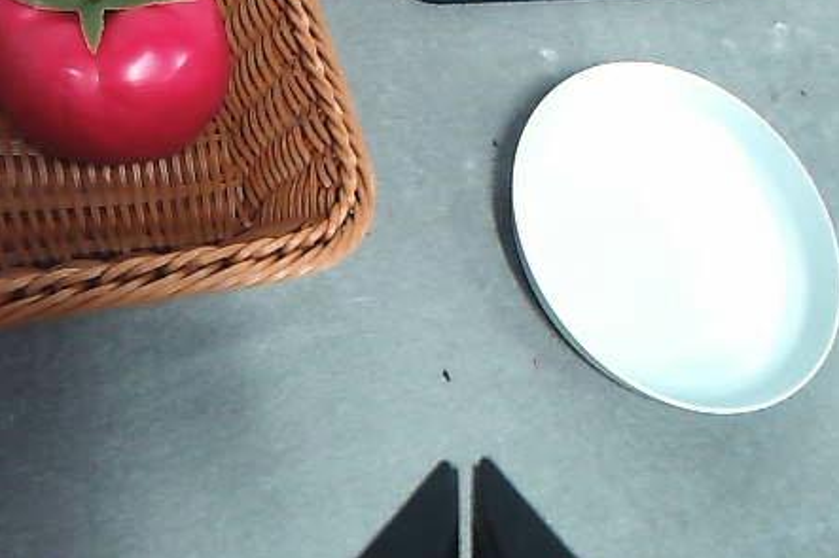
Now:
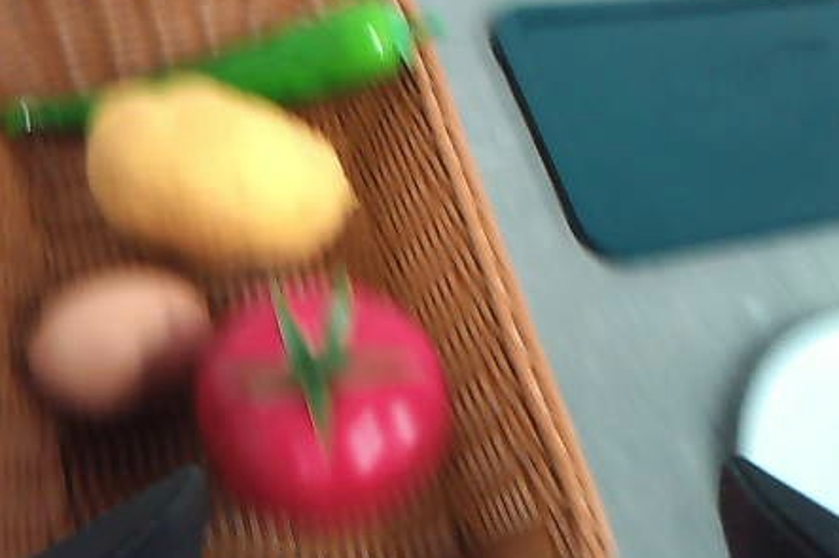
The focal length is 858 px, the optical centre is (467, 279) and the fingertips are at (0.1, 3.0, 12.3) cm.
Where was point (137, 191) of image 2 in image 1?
out of view
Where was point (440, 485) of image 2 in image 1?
[228, 153]
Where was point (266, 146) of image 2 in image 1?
out of view
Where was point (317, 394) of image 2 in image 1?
[91, 18]
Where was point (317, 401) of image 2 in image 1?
[91, 24]
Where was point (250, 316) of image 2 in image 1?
out of view
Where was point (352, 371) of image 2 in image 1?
[126, 1]
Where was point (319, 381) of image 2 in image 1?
[93, 6]
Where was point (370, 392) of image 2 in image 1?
[144, 22]
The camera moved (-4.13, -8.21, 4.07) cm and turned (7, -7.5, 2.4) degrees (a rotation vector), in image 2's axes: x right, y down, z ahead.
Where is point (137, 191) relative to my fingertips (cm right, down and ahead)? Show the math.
Match in image 1: out of view, so can't triangulate
Depth ≈ 30.8 cm
Right of the camera = (x − centre x) × depth / focal length = (137 − 467) × 30.8 / 858 = -11.8 cm
Down from the camera = (y − centre y) × depth / focal length = (191 − 279) × 30.8 / 858 = -3.2 cm
Offset = (right, down, depth) − fingertips = (-11.8, -3.2, 30.8) − (0.1, 3.0, 12.3) = (-11.9, -6.2, 18.5) cm
Between the fingers? no
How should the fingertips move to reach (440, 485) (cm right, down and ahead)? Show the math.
Match in image 1: (228, 153)
Lens distortion: small
Corrected for the turn = (228, 153) rotated by (-7, 7.5, -2.4) degrees = (345, 268)
Shift in y = 268 − 485 = -217 px
Pixels from centre = 268 − 279 = -11 px
Depth = (focal length × move down − pixels from centre × move ahead) / shift = (858 × (-8.21) − (-11) × 4.07) / (-217) = (-7044.18 − (-44.77)) / (-217) = -6999.41 / (-217) = 32.3 cm
Right of the camera = (x − centre x) × depth / focal length = (440 − 467) × 32.3 / 858 = -1.0 cm
Down from the camera = (y − centre y) × depth / focal length = (485 − 279) × 32.3 / 858 = 7.8 cm
Offset = (right, down, depth) − fingertips = (-1.0, 7.8, 32.3) − (0.1, 3.0, 12.3) = (-1.1, 4.8, 20.0) cm
Between the fingers? no
